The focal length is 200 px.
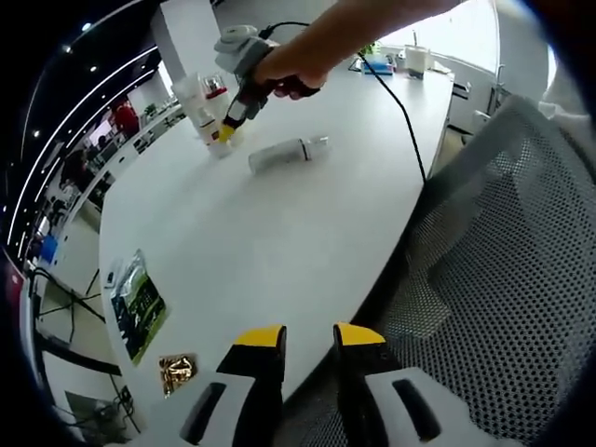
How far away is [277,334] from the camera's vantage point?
94mm

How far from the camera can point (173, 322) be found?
0.17 meters

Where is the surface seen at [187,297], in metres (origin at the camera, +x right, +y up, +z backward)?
(-0.135, -0.070, -0.185)

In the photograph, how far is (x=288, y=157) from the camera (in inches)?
10.39

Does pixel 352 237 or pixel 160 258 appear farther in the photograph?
pixel 160 258

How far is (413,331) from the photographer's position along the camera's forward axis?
0.13 m

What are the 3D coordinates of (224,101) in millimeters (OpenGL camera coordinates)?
(-161, 262, -294)

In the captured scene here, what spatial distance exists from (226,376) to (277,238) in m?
0.16

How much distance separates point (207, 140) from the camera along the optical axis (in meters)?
0.31

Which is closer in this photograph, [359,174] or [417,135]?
[359,174]

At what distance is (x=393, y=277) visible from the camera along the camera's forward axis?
0.563 ft

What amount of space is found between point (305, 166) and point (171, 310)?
0.856ft

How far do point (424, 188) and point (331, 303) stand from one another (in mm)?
183

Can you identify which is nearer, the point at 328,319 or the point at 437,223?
the point at 328,319

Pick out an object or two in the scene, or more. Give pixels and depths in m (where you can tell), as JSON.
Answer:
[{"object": "white table", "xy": [279, 233], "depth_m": 0.211}, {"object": "green packet", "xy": [130, 305]}, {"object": "small gold sachet", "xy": [175, 372], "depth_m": 0.135}, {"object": "mesh chair", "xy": [494, 279]}]

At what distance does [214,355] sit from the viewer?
146 millimetres

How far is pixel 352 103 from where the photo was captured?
39.8 centimetres

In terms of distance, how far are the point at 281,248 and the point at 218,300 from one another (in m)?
0.09
